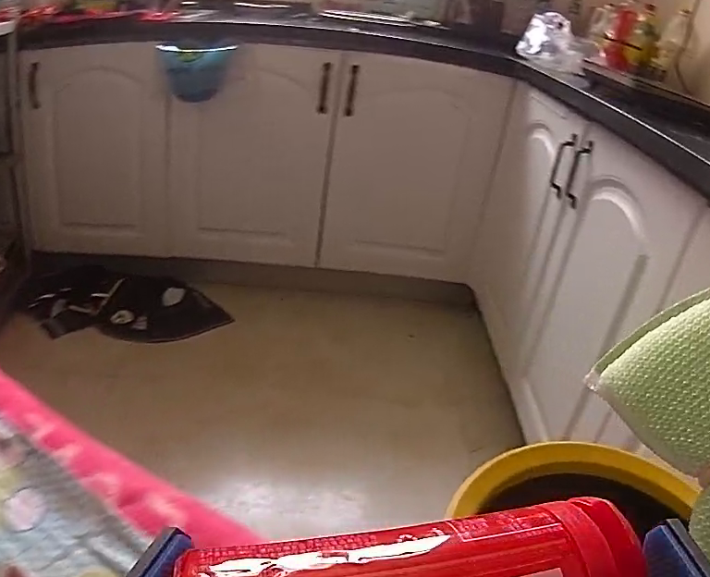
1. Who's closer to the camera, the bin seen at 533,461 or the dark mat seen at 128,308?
bin
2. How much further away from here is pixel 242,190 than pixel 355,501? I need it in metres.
0.43
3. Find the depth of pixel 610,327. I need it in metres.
0.77
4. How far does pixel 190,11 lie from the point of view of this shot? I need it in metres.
1.35
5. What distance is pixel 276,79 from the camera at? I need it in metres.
1.28
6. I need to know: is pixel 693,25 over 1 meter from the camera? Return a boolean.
true
